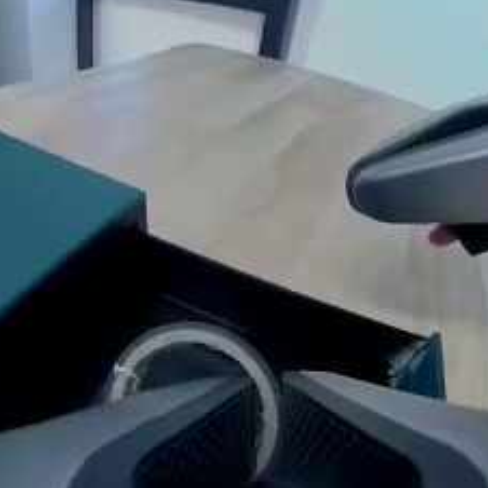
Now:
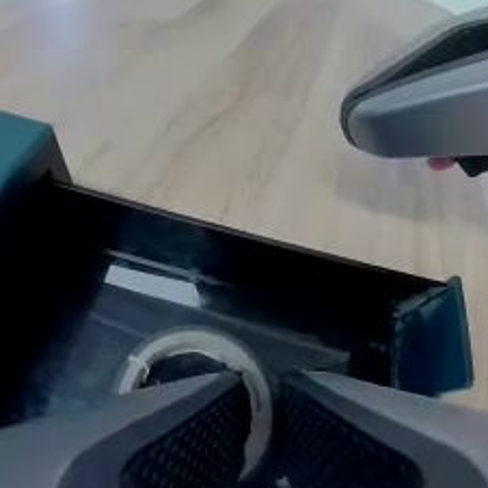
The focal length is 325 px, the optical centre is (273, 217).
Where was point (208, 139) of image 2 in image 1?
[248, 225]
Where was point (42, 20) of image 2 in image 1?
[120, 112]
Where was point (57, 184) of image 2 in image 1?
[142, 234]
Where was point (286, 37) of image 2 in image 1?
[319, 149]
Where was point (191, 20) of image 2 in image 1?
[242, 129]
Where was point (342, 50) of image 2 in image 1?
hidden
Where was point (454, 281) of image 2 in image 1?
[435, 337]
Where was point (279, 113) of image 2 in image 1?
[308, 210]
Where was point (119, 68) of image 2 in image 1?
[182, 161]
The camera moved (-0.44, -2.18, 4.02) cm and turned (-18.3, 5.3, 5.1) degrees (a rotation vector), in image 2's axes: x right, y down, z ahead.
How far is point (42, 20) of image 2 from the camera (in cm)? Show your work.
Match in image 1: (120, 112)
Lens distortion: too large to triangulate
Estimated depth ≈ 26.5 cm
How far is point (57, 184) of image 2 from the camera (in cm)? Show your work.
Match in image 1: (142, 234)
Lens distortion: too large to triangulate
Estimated depth ≈ 10.6 cm
